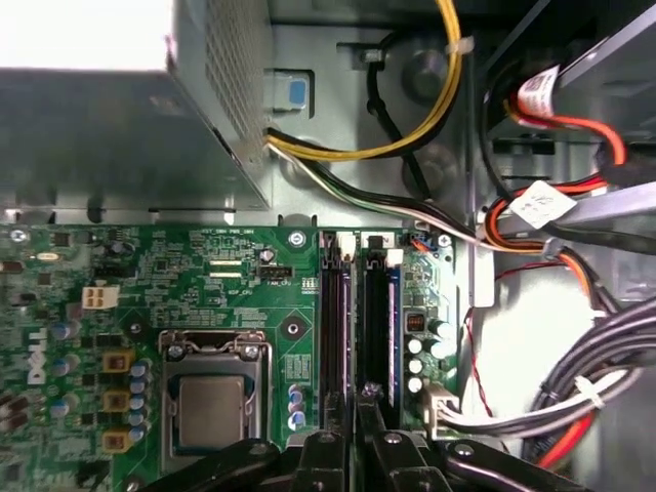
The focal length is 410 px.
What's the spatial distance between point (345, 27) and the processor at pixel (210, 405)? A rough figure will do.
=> 8 inches
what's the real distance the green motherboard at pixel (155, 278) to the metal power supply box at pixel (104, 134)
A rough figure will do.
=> 5 inches
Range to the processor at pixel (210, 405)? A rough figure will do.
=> 7 inches
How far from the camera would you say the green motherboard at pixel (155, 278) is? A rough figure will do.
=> 8 inches
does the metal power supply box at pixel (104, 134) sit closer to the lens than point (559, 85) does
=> Yes
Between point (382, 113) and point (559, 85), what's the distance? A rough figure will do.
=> 3 inches
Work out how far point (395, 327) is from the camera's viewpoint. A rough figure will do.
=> 7 inches
